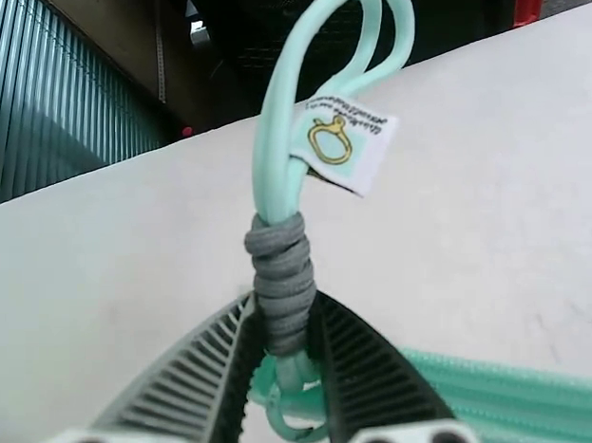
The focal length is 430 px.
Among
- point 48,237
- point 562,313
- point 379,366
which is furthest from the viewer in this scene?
point 48,237

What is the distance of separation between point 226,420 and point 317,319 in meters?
0.04

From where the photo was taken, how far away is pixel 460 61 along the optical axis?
1.179 ft

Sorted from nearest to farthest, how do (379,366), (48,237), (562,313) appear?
(379,366), (562,313), (48,237)

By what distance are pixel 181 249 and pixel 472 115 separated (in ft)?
0.86

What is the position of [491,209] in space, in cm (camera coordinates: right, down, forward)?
(14.4, -0.9, 31.6)

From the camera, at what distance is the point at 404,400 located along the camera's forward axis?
0.08 meters

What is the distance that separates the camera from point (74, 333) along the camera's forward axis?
36.0cm

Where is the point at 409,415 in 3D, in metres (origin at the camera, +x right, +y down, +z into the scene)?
(0.021, 0.037, 0.081)

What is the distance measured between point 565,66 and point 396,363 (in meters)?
0.34

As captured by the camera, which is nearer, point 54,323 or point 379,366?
point 379,366

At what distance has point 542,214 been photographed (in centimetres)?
30.6

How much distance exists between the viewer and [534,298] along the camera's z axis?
290mm

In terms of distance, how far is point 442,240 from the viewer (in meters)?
0.32

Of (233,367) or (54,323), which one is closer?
(233,367)

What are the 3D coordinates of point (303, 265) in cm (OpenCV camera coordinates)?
(0.2, 1.2, 11.6)

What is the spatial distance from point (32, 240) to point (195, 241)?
163 mm

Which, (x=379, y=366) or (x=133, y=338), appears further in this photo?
(x=133, y=338)

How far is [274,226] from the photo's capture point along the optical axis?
4.38 inches

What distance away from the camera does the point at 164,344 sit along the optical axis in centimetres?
33.9

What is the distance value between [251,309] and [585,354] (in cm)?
25.9

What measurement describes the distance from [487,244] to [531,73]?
146mm

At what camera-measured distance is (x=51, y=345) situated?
0.36 meters
